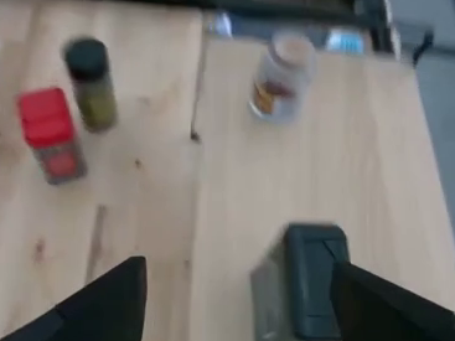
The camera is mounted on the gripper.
Question: How far is the dark-lidded jar at [84, 51] from the fingertips, broken down into sideways, up-down and forward-back? Answer in a sentence.
Answer: To bring the fingertips to the dark-lidded jar at [84, 51], the gripper must move 5.1 inches to the left, 2.4 inches up and 12.9 inches forward.

